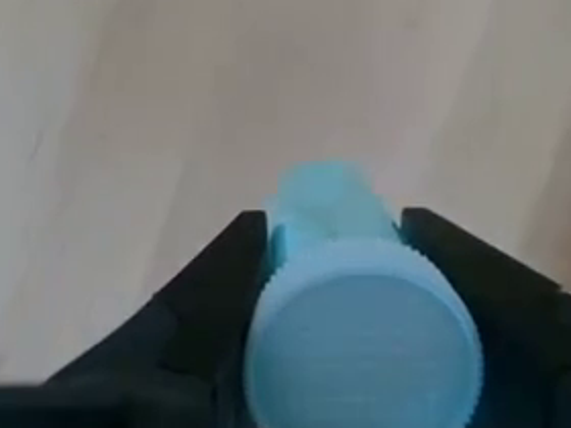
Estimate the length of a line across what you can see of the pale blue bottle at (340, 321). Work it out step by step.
Physical size ≈ 2.4 cm
Endpoints: (255, 308), (479, 342)
Apparent size = √((479 − 255)² + (342 − 308)²) = 227 px
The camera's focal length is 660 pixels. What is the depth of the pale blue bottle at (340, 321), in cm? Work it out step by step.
Distance from the camera = focal length × physical size ÷ apparent size = 660 × 2.4 ÷ 227 = 7.0 cm
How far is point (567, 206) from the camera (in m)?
0.263
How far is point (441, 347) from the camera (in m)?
0.070
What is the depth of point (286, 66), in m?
0.262
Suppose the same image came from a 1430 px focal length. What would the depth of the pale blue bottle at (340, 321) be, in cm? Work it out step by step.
Distance from the camera = focal length × physical size ÷ apparent size = 1430 × 2.4 ÷ 227 = 15.1 cm
